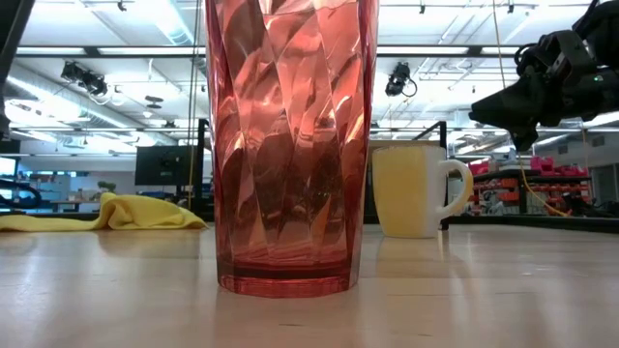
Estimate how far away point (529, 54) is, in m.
0.430
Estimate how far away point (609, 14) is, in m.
0.385
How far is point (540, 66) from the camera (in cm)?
42.1
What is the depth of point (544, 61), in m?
0.410
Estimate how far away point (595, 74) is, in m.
0.380
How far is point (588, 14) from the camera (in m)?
0.405
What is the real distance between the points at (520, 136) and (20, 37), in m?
0.703
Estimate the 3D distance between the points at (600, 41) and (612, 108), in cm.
8.7
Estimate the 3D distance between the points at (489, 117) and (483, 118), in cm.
0.9
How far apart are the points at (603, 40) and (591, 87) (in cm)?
7.0
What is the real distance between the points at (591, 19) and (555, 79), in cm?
11.6
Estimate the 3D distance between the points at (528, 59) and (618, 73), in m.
0.097
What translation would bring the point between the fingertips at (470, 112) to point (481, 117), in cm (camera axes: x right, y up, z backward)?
1.6, -0.6, -0.3
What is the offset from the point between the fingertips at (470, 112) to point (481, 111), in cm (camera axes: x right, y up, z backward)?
0.6, -0.2, 1.6
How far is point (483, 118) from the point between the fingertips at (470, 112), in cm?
2.0
